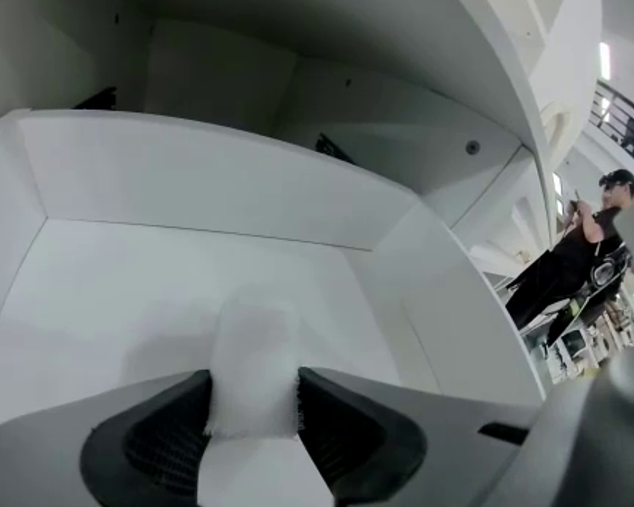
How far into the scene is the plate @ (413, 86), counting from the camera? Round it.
No plate in view, so I can't say.

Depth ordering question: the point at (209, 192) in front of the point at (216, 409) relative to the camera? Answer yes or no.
no

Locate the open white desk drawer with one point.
(157, 189)

